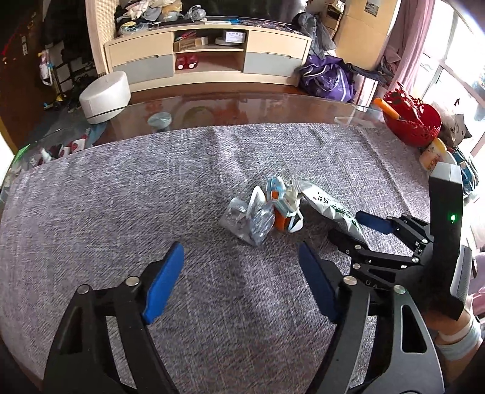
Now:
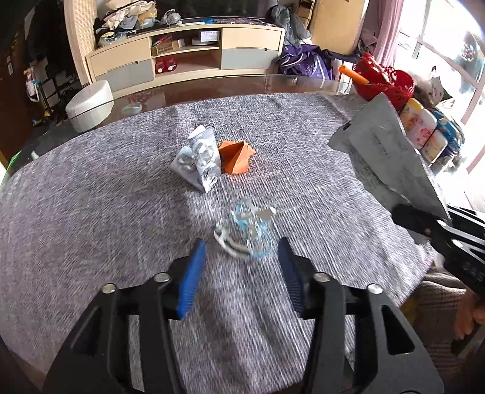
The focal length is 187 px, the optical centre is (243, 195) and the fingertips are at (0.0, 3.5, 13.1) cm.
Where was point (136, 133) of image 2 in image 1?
[170, 157]
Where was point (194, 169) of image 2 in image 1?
[245, 224]
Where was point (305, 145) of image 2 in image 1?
[346, 193]
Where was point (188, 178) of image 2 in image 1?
[240, 234]
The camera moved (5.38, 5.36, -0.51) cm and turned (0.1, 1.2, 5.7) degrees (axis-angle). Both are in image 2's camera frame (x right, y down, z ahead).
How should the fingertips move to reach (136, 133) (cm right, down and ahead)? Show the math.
Same point in image 1: (170, 157)
Lens distortion: too large to triangulate
Estimated depth ≈ 23.8 cm
Right of the camera ≈ -16.0 cm
Down from the camera ≈ -9.4 cm
From the fingertips = (right, down, depth) - fingertips = (-16.0, -9.4, 23.8) - (0.0, 3.5, 13.1) = (-16.0, -12.9, 10.7) cm
Between the fingers? no
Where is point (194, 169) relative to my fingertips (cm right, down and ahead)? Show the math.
Same point in image 1: (245, 224)
Lens distortion: small
With the camera's turn undone = (245, 224) rotated by (-0.1, -1.2, -5.7) degrees = (244, 224)
Parallax in y = 224 - 169 = 55 px
Pixels from centre = 224 - 195 = 29 px
Depth = (focal length × move down - pixels from centre × move ahead) / parallax = (187 × 5.36 - 29 × (-0.51)) / 55 = (1002.32 - (-14.79)) / 55 = 1017.11 / 55 = 18.5 cm
Right of the camera = (x - centre x) × depth / focal length = (194 - 243) × 18.5 / 187 = -4.8 cm
Down from the camera = (y - centre y) × depth / focal length = (169 - 195) × 18.5 / 187 = -2.6 cm
From the fingertips = (right, down, depth) - fingertips = (-4.8, -2.6, 18.5) - (0.0, 3.5, 13.1) = (-4.8, -6.1, 5.4) cm
Between the fingers? no
